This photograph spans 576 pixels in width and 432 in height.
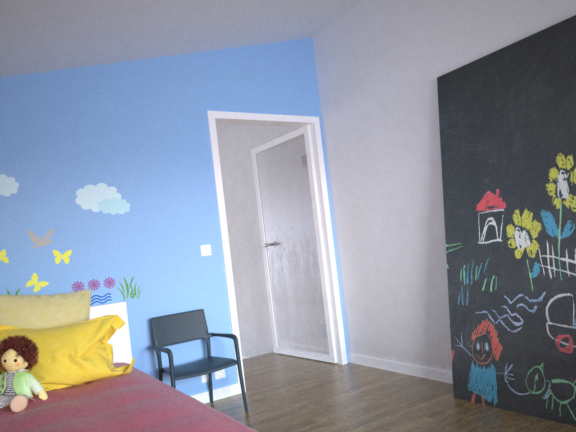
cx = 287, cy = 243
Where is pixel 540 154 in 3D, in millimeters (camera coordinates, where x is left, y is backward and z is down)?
(-1321, -2609, -463)

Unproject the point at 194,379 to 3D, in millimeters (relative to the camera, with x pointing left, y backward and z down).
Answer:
(666, -3540, 966)

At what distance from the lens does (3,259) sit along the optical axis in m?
2.97

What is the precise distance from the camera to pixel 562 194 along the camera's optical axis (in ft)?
8.22

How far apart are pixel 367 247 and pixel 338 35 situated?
1.73 m

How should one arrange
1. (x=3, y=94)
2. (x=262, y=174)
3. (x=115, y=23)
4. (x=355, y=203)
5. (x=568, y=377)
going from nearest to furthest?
(x=568, y=377) < (x=115, y=23) < (x=3, y=94) < (x=355, y=203) < (x=262, y=174)

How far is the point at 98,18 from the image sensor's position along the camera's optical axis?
2.66m

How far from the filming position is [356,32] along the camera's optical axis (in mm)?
3848

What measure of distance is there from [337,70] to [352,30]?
33 centimetres

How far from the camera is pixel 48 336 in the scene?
8.15 ft

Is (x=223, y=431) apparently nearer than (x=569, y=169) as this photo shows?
Yes

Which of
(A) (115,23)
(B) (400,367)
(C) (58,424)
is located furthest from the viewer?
(B) (400,367)

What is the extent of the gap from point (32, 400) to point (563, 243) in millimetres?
2645

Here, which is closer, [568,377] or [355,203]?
[568,377]

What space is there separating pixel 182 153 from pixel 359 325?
1.97m

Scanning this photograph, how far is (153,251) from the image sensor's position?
3450 millimetres

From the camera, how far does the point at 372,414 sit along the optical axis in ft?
9.62

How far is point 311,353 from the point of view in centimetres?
452

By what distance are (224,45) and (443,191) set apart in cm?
197

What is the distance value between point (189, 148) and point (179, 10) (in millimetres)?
1007

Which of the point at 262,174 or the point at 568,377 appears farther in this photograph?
the point at 262,174

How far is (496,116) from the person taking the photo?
283 centimetres

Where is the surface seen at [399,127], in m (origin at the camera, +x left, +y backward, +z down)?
(-0.80, -3.55, -0.83)
